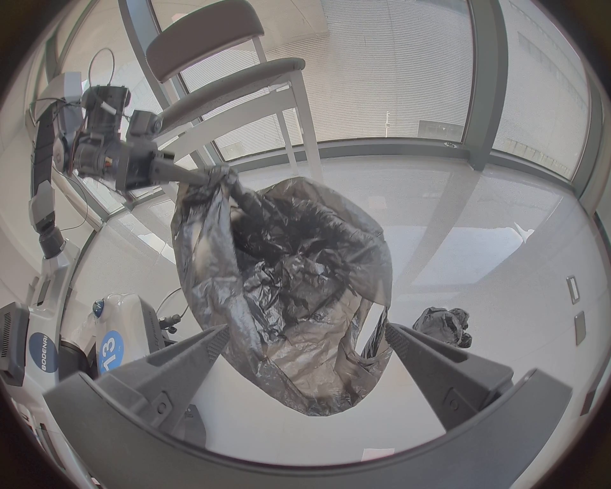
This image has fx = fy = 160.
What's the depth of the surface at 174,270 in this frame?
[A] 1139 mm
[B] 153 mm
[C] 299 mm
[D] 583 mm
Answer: D
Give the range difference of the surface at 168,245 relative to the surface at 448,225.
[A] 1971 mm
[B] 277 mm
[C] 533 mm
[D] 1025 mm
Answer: B
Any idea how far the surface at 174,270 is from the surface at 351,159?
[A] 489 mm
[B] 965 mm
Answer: B
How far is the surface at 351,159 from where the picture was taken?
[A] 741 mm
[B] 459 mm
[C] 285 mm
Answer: A
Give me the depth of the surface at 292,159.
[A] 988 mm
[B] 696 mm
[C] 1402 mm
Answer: B
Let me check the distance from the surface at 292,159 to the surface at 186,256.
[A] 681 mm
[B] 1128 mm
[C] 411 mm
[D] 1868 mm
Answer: A
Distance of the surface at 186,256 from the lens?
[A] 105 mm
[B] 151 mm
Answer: B
